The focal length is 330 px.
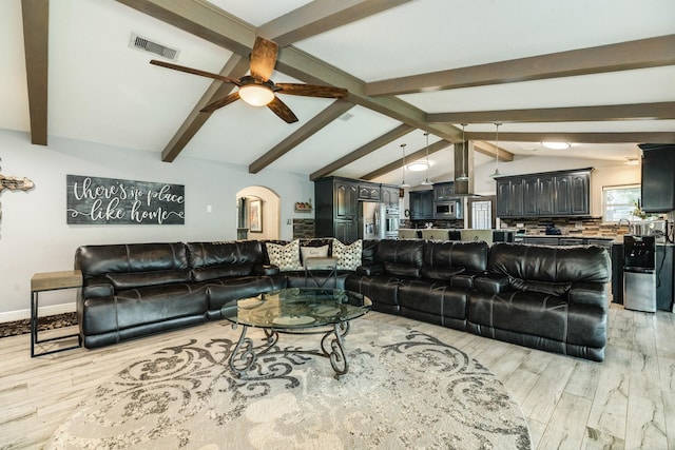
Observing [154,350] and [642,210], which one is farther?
[642,210]

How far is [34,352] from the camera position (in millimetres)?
3023

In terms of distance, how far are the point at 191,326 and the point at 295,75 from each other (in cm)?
303

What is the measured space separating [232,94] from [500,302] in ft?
10.8

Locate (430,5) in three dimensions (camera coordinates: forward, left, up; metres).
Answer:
(2.50, -0.70, 1.65)

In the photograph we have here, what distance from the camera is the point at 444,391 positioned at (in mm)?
2291

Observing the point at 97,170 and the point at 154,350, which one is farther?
the point at 97,170

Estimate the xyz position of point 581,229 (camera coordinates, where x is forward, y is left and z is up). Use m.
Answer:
(7.39, -5.43, -0.09)

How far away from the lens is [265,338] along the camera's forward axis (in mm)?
3273

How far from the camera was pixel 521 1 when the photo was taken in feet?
7.62

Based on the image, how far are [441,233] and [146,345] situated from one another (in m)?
4.80

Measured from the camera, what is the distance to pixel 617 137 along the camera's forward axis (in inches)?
201

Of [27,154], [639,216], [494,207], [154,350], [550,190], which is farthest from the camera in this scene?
[494,207]

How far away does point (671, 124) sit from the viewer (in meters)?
4.26

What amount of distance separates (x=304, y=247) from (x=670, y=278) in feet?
16.3

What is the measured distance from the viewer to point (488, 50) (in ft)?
10.2

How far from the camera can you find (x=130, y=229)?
5039mm

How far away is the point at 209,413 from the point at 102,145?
441 cm

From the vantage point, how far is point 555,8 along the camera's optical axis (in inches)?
93.4

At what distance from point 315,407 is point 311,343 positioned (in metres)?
1.11

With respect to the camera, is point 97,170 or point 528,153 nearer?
point 97,170

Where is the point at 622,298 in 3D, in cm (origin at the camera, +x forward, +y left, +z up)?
(480, -412, -107)

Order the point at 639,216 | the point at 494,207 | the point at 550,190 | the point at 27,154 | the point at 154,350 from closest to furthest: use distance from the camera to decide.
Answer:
the point at 154,350 → the point at 27,154 → the point at 639,216 → the point at 550,190 → the point at 494,207
